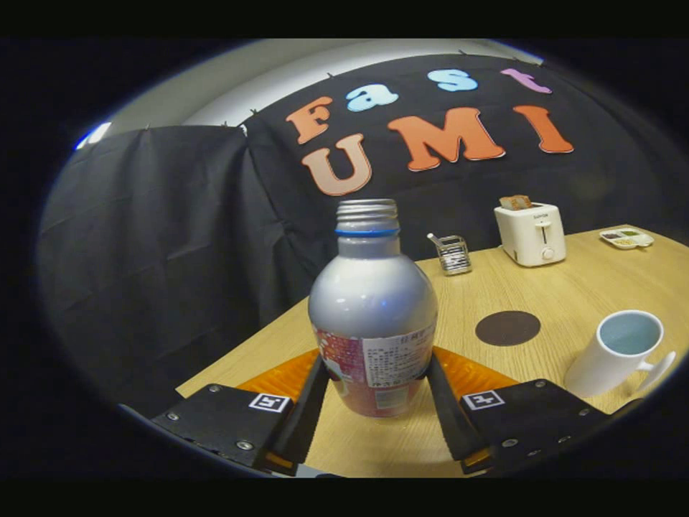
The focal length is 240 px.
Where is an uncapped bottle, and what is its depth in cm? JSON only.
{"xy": [373, 308], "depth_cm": 9.6}
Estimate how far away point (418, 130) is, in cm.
76.6
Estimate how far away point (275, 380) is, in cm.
10.0
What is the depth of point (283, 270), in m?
1.110
